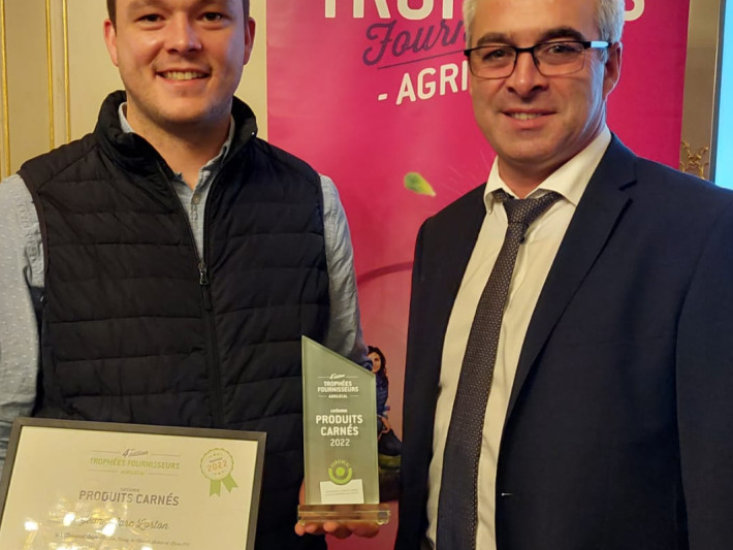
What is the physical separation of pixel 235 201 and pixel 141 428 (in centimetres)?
36

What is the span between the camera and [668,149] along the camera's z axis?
6.54 ft

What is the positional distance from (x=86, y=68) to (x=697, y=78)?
1737 millimetres

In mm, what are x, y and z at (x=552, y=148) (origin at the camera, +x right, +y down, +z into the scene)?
(246, -167, 1159)

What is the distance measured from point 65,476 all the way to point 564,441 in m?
0.64

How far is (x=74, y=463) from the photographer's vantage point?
3.52 feet

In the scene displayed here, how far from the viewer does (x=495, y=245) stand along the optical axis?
49.8 inches

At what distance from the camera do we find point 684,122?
2.58 meters

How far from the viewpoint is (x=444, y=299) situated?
1290 millimetres

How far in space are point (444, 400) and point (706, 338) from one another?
382 millimetres

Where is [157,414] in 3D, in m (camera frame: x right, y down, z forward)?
(-0.29, 0.19, 1.14)

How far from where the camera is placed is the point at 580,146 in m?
1.19

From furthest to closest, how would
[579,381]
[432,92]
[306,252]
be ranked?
1. [432,92]
2. [306,252]
3. [579,381]

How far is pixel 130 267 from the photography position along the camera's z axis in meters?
1.16

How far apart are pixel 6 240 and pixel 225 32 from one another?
42 cm

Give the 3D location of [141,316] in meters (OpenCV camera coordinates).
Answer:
(-0.31, 0.06, 1.15)

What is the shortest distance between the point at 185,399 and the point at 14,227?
0.34 meters

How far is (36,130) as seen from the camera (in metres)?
2.28

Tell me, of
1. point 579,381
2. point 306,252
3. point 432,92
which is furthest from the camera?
point 432,92

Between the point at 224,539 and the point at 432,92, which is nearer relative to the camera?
the point at 224,539

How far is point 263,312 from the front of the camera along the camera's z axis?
3.93ft

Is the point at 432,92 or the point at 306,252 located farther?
the point at 432,92

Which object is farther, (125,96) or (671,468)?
(125,96)
